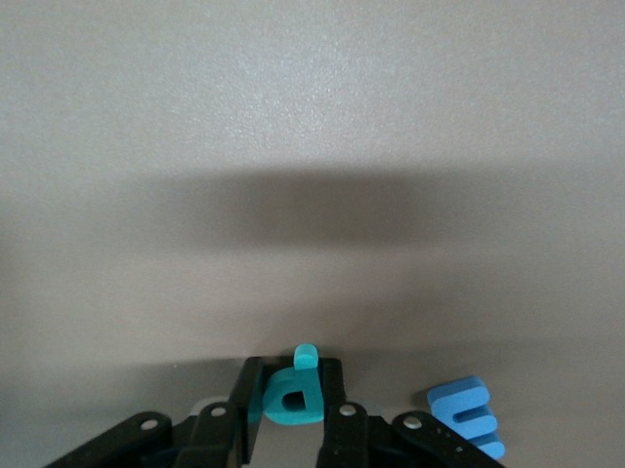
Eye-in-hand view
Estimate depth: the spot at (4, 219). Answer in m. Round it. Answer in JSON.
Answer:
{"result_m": 0.14}
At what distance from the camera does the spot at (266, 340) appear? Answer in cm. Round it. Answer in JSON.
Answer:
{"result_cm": 15}
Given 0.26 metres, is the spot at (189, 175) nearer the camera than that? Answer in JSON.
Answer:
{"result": true}
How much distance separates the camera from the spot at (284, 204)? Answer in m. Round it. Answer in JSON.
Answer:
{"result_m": 0.14}
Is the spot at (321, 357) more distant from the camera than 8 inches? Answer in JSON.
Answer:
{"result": false}
